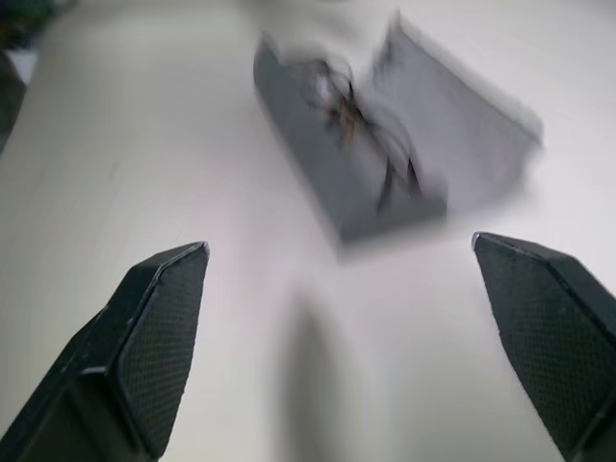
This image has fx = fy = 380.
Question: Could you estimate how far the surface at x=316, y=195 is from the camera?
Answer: 20.2 centimetres.

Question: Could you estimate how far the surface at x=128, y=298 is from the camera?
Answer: 6.6 centimetres.

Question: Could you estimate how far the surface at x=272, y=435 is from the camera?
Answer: 12.4 centimetres.

